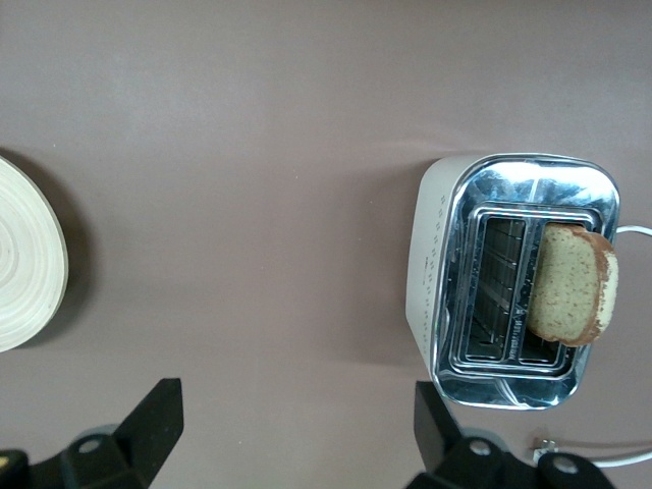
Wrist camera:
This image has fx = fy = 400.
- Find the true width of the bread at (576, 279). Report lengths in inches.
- 2.7 in
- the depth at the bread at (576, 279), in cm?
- 33.5 cm
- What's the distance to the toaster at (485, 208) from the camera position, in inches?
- 13.7 in
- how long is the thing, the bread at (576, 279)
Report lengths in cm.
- 10.2 cm
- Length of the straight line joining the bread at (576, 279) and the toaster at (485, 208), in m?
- 0.097 m
